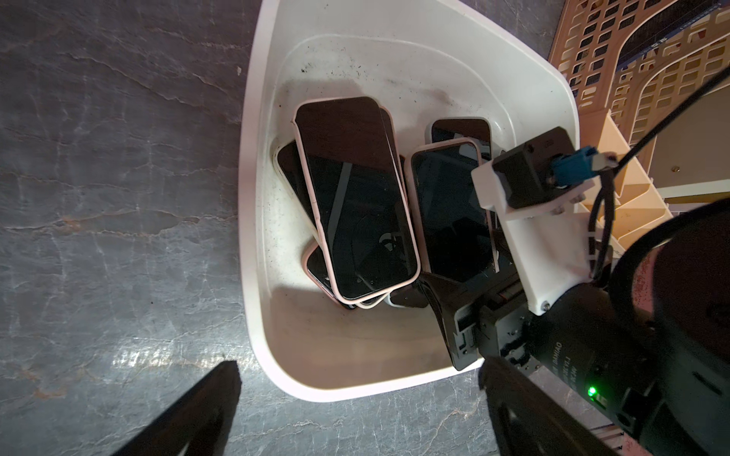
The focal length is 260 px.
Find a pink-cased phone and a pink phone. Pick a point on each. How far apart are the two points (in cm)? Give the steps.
Pink-cased phone: at (386, 290), depth ~ 20.1 cm
Pink phone: at (348, 157), depth ~ 20.2 cm
Difference across the image ~ 10.3 cm
Depth difference = 20.2 - 20.1 = 0.1 cm
Total distance = sqrt(difference across the image**2 + depth difference**2) = sqrt(10.3**2 + 0.1**2) = 10.3 cm
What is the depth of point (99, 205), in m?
0.17
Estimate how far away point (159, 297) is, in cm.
18.6
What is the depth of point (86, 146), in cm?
16.5
